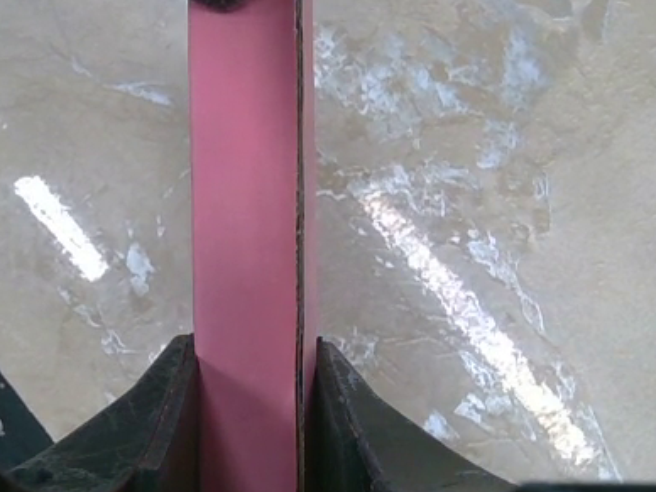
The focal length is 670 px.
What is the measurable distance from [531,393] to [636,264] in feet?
0.211

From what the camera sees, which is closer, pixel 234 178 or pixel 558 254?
pixel 234 178

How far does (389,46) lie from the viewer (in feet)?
0.890

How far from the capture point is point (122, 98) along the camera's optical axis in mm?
267

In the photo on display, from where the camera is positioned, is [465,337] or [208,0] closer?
[208,0]

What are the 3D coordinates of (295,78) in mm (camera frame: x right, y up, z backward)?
(-7, 33, -132)

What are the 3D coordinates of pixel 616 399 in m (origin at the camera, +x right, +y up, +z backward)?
(0.111, -0.060, -0.265)

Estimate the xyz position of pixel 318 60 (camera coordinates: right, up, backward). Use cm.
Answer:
(-0.4, 7.4, -27.0)

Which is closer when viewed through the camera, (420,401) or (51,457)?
(51,457)

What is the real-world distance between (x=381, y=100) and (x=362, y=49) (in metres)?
0.022

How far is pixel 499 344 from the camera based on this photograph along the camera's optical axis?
265mm

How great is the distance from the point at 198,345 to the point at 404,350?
149 millimetres

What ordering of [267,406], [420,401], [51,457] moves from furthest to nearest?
[420,401] → [267,406] → [51,457]

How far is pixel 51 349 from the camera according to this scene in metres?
0.259

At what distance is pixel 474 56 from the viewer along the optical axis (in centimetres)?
27.2

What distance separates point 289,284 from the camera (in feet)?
0.422

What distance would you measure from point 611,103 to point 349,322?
5.25 inches

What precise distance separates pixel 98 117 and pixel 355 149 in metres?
0.105

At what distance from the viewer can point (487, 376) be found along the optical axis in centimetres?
26.4

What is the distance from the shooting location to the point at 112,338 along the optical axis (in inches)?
10.26

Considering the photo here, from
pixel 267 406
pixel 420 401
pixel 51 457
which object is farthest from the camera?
pixel 420 401

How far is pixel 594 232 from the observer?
26.9 cm

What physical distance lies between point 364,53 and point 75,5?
0.120 metres
